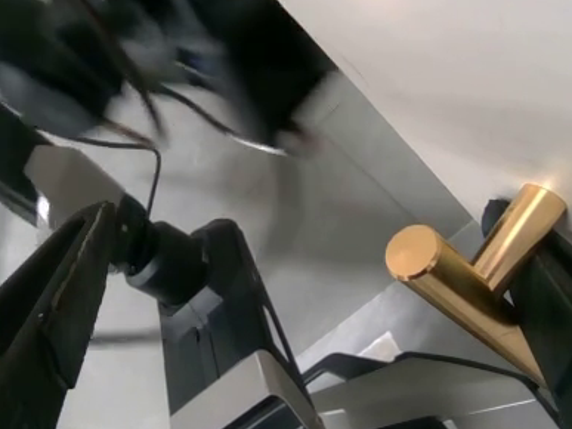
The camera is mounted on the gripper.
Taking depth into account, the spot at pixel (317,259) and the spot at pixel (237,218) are 17.8 cm apart.
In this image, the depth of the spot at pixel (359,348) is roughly 92.2 cm.
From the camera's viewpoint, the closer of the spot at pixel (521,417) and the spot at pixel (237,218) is the spot at pixel (521,417).
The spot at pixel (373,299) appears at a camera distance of 95.3 cm.
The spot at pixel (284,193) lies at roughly 74.4 cm from the camera.
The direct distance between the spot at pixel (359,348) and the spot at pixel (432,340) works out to 14.9 cm.
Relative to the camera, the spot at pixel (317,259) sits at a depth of 85.1 cm.
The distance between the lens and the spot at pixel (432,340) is 82.9 cm.
